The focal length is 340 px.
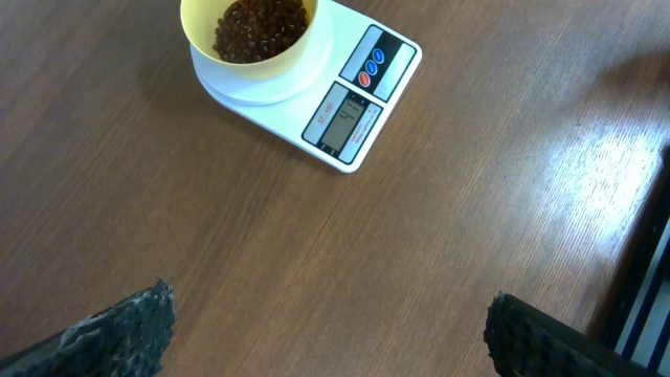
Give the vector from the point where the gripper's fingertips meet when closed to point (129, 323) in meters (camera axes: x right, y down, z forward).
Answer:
(-0.045, -0.004, -0.020)

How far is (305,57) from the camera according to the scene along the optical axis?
0.321 m

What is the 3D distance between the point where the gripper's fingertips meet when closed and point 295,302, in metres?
0.235

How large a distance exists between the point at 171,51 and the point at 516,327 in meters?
0.421

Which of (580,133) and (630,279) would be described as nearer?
(630,279)

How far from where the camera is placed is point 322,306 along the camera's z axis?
1.030 ft

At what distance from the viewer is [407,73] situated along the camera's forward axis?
0.341 metres

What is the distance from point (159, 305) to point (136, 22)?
0.422 meters

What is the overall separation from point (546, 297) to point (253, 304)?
0.879 ft

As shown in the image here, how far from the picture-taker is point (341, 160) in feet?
1.064

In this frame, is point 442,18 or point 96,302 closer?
point 96,302

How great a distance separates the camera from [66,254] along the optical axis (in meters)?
0.340

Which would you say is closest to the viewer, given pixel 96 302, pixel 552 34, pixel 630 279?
pixel 630 279

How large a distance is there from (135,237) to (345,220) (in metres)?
0.212

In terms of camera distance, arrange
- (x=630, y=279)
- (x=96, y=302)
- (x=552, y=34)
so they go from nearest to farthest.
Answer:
(x=630, y=279)
(x=96, y=302)
(x=552, y=34)

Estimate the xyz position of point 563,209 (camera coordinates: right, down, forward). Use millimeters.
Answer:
(216, 20, 319)

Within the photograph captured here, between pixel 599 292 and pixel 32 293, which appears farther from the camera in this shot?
pixel 32 293

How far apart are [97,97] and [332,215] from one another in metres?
0.294

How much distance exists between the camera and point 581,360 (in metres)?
0.064

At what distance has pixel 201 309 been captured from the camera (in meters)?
0.320

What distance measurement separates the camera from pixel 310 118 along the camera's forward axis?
32.9 centimetres

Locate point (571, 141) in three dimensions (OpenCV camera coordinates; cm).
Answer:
(23.3, -4.7, 33.2)

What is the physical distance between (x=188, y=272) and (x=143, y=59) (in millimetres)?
246

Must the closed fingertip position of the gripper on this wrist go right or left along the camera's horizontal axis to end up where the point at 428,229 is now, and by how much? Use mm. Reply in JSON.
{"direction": "right", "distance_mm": 89}

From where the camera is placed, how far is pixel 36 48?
1.292 feet

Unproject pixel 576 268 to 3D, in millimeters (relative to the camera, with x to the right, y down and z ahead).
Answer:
(220, 73, 308)

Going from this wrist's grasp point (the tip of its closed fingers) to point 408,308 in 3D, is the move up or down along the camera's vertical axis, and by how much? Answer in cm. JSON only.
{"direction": "down", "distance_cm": 7.5}
